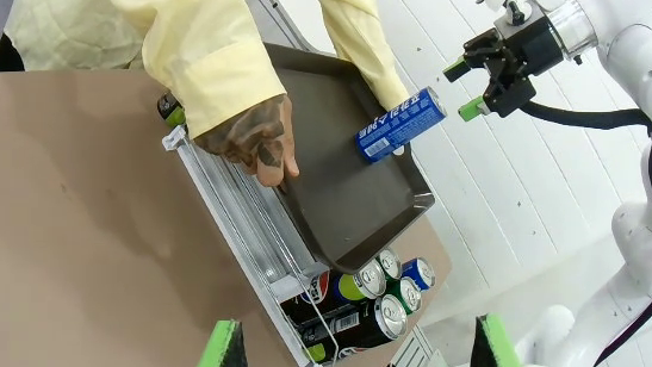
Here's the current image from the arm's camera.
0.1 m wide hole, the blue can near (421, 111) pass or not yes
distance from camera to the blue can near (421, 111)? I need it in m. 0.564 m
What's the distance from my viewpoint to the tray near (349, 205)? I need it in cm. 54.6 cm
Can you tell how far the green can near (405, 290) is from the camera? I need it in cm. 55.0 cm
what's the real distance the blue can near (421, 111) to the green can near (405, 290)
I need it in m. 0.241 m
